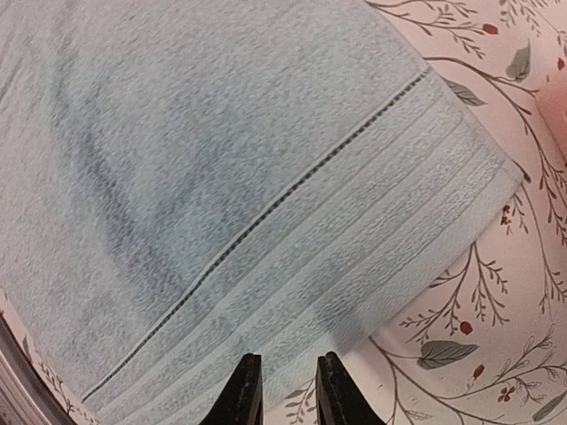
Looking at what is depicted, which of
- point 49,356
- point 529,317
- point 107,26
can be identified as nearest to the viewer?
point 529,317

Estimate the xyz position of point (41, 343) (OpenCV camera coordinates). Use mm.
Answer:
(-183, 100, 160)

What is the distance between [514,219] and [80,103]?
0.242 meters

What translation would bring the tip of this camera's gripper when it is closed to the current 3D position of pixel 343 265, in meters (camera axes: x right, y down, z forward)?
(0.024, -0.029, 0.034)

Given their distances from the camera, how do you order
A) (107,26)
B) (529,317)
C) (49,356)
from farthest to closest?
1. (49,356)
2. (107,26)
3. (529,317)

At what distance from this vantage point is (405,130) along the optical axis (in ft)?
0.398

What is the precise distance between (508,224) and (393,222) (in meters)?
0.060

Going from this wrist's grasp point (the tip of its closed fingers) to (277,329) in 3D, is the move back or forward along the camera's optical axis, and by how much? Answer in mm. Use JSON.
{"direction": "forward", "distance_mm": 40}

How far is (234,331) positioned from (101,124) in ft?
0.429

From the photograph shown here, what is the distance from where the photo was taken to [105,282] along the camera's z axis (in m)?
0.145

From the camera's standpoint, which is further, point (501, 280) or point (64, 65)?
point (64, 65)

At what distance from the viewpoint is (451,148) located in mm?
118

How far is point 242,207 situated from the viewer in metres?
0.132

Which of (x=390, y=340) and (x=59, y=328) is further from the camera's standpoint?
(x=59, y=328)

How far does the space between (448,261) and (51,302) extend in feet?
0.772

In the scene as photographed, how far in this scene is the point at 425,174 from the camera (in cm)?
12.1

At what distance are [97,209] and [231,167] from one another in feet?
0.269

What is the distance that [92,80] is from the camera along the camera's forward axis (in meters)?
0.141

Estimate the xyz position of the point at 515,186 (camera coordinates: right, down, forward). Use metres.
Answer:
(0.109, -0.012, 0.114)

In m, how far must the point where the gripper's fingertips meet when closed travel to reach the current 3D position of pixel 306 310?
0.039

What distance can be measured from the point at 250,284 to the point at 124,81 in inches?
4.95

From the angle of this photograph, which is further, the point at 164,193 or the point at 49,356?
the point at 49,356

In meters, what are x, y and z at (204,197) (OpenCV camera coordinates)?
(-0.037, -0.006, 0.134)

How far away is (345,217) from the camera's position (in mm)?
127

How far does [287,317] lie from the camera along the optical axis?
0.434 ft

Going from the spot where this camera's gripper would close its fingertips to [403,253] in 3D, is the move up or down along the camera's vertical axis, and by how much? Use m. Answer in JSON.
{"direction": "up", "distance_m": 0.034}

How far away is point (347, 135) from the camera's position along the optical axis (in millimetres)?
125
